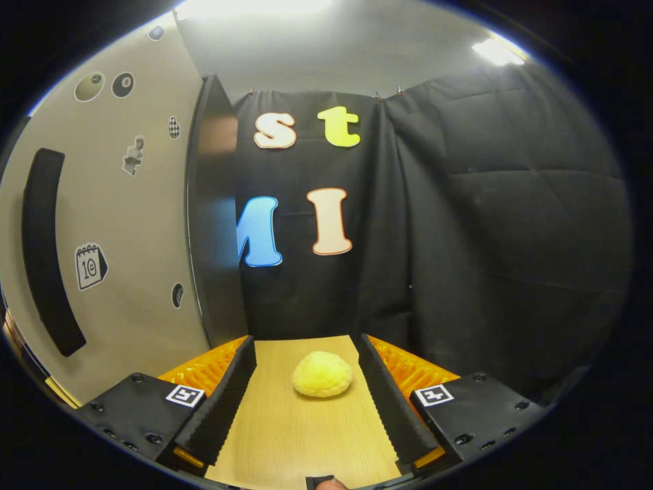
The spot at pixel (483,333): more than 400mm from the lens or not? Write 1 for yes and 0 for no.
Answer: 1
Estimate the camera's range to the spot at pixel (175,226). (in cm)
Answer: Maybe 27.4cm.
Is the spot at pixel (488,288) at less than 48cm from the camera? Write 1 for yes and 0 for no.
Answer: 0
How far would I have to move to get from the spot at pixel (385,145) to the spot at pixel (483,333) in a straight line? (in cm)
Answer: Around 98.1cm.
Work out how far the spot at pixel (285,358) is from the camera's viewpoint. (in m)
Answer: Roughly 0.653m.
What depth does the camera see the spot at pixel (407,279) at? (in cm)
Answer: About 85.4cm from the camera.
